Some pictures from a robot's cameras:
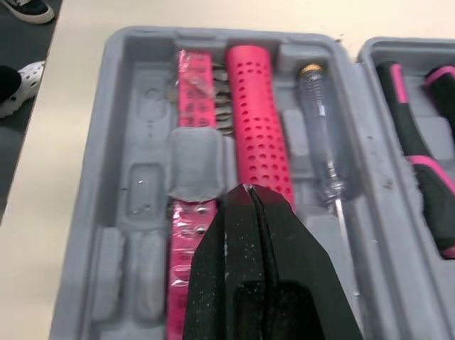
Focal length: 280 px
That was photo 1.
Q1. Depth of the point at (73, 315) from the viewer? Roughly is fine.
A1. 0.09 meters.

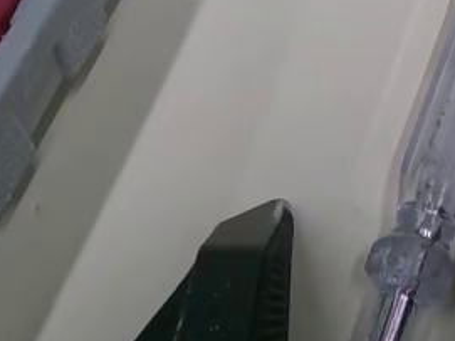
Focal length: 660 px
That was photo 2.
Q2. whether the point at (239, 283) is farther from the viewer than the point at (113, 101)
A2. No.

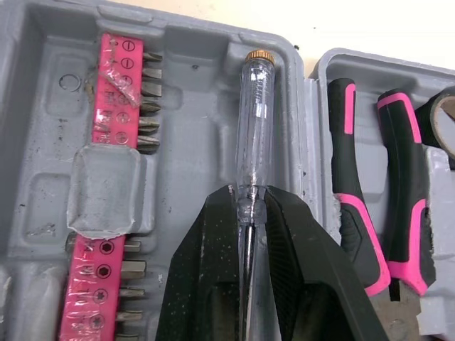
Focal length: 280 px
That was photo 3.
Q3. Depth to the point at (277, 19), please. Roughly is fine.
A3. 0.15 meters.

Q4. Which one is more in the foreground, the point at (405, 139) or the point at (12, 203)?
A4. The point at (12, 203).

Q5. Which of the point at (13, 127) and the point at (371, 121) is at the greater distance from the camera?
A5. The point at (371, 121).

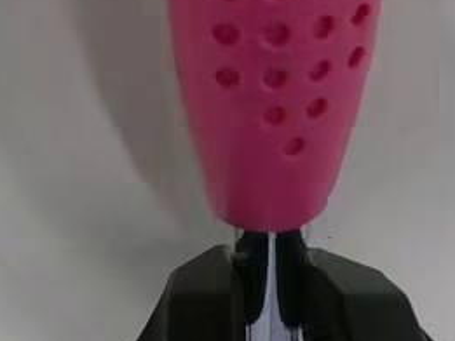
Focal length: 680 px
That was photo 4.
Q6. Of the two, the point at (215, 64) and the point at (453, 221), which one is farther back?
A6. The point at (453, 221).

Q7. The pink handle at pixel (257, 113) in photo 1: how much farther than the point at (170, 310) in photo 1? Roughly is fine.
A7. 0.03 meters.

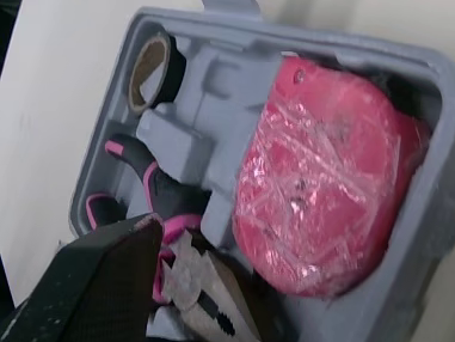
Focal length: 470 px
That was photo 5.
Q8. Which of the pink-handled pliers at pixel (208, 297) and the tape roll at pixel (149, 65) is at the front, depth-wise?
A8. The pink-handled pliers.

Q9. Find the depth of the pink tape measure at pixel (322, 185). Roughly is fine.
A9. 0.11 meters.

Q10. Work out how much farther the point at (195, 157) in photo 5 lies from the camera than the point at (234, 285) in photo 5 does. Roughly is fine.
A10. 0.04 meters.

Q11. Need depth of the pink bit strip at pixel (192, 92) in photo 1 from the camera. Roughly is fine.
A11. 0.13 meters.

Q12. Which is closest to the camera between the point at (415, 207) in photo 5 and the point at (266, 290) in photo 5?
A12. The point at (415, 207) in photo 5.

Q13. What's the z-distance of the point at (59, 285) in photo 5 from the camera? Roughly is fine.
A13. 0.07 meters.

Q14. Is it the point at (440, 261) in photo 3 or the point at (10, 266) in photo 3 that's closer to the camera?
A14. The point at (10, 266) in photo 3.

